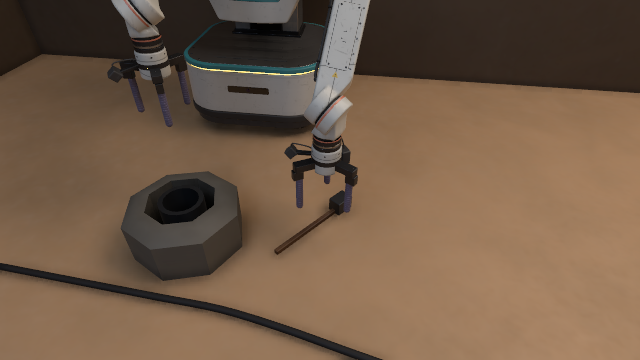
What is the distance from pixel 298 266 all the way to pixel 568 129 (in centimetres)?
121.0

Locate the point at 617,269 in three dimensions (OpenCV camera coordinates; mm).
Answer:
(733, 221, 917)

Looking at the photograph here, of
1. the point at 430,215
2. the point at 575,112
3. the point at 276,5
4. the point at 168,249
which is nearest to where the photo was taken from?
the point at 168,249

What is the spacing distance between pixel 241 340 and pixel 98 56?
175.3 centimetres

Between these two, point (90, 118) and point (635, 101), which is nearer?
point (90, 118)

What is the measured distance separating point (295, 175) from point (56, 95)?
132.1 centimetres

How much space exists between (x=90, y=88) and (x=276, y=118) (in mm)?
923

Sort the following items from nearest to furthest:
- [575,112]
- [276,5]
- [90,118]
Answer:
1. [276,5]
2. [90,118]
3. [575,112]

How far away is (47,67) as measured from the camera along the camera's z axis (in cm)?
177.7

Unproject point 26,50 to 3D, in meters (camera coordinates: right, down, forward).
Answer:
(-1.428, -0.630, 1.812)

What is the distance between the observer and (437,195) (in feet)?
3.666

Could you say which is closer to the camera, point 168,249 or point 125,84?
point 168,249

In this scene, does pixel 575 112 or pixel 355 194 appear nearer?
pixel 355 194

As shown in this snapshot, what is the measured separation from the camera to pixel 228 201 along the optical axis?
89.3 centimetres

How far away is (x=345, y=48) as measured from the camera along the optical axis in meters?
0.737

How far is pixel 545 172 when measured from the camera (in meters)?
1.218

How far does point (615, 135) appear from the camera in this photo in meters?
1.407

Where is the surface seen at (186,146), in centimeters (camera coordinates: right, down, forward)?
(-46.2, -11.6, 128.9)

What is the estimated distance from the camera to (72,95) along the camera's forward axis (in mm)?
1562

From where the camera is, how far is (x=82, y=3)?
5.637ft

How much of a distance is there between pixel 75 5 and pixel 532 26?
2.045 m

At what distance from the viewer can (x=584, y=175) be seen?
1210mm

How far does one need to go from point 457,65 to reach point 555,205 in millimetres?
862
